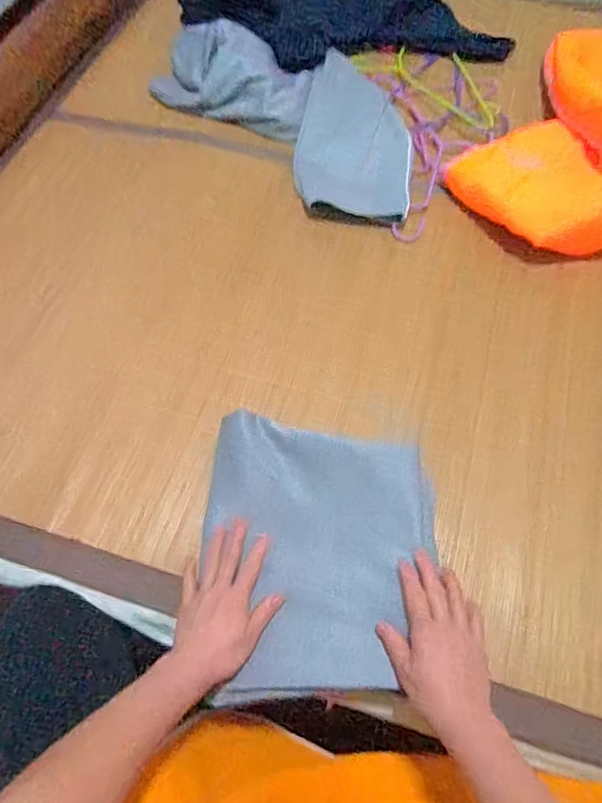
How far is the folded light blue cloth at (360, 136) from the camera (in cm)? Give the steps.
Edge pixels: (341, 54), (341, 214)
Real size ≈ 27.2 cm
Apparent size = 214 - 54 = 160 px
Focal length ≈ 520 px
Depth = focal length * real size / apparent size = 520 * 27.2 / 160 = 88.4 cm
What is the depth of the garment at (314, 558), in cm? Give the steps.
Edge pixels: (239, 410), (239, 704)
Real size ≈ 31.9 cm
Apparent size = 704 - 410 = 294 px
Depth = focal length * real size / apparent size = 520 * 31.9 / 294 = 56.4 cm
